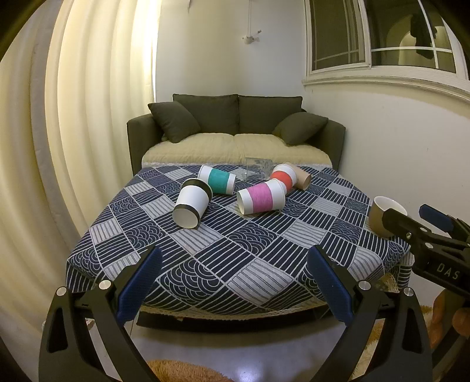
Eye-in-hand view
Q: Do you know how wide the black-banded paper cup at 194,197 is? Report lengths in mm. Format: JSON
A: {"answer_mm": 60}
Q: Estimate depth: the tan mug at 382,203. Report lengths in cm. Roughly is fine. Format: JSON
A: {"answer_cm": 34}
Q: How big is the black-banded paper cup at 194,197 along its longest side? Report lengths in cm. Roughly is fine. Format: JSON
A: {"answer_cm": 11}
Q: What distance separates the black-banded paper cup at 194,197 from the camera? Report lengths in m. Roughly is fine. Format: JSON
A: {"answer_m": 0.36}
